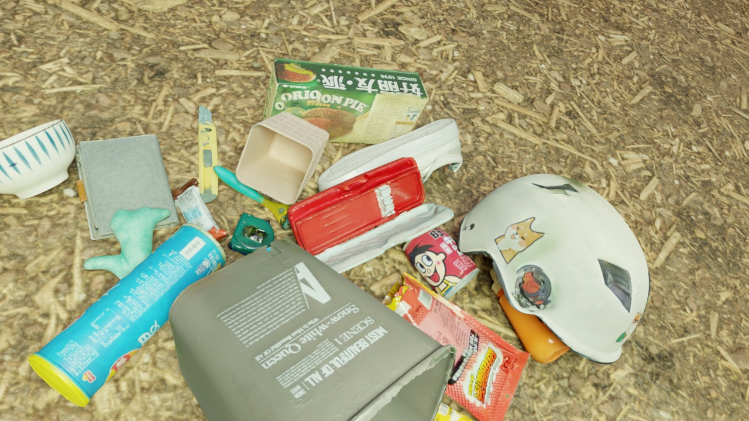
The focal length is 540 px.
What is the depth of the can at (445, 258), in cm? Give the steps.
Edges: (417, 236), (463, 286)
Real size across the view ≈ 9.6 cm
Apparent size = √((463 - 417)² + (286 - 236)²) = 68 px
Distance from the camera = focal length · real size / apparent size = 540 · 9.6 / 68 = 76.2 cm
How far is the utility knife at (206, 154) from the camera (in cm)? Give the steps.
Edges: (208, 109), (207, 202)
Real size across the view ≈ 13.4 cm
Apparent size = √((208 - 207)² + (202 - 109)²) = 93 px
Distance from the camera = focal length · real size / apparent size = 540 · 13.4 / 93 = 77.8 cm
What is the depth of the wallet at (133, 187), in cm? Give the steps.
Edges: (94, 140), (112, 236)
Real size across the view ≈ 12.5 cm
Apparent size = √((112 - 94)² + (236 - 140)²) = 98 px
Distance from the camera = focal length · real size / apparent size = 540 · 12.5 / 98 = 68.9 cm
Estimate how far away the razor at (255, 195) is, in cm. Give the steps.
Edges: (214, 166), (289, 225)
Real size across the view ≈ 13.2 cm
Apparent size = √((289 - 214)² + (225 - 166)²) = 95 px
Distance from the camera = focal length · real size / apparent size = 540 · 13.2 / 95 = 75.0 cm
